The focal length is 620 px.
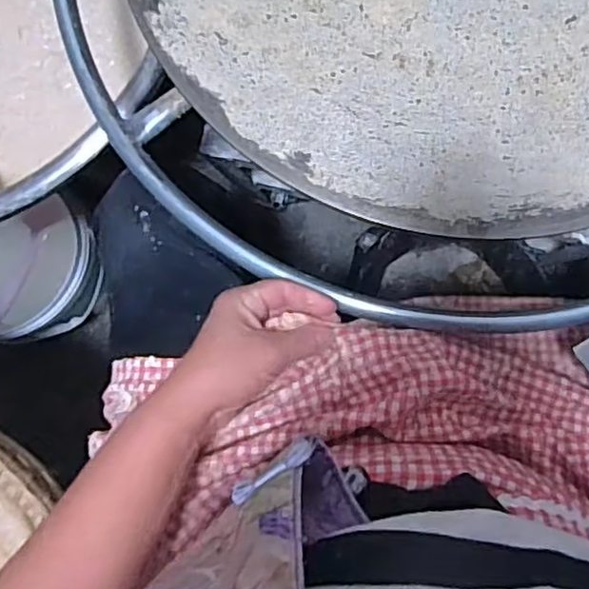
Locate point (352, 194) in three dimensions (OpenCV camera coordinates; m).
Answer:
(0.045, -0.076, 0.445)

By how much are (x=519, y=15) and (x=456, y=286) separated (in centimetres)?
50.8

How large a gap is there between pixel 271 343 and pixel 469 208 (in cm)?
16.7

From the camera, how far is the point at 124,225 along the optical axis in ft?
1.872

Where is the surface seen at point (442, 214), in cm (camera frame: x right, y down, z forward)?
(11.0, -6.0, 43.5)

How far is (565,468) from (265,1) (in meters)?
0.420

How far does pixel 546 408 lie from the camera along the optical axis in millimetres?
489

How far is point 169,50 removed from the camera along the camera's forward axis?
0.460 metres

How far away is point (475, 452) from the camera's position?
1.478ft

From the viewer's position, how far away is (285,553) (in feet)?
0.894

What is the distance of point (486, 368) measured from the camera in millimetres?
488

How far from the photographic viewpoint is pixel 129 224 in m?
0.567

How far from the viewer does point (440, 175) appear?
1.427 ft

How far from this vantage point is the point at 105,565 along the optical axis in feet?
1.274

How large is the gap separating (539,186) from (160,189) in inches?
11.45

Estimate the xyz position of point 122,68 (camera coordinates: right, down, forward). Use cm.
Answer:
(-18.3, -25.4, 68.8)
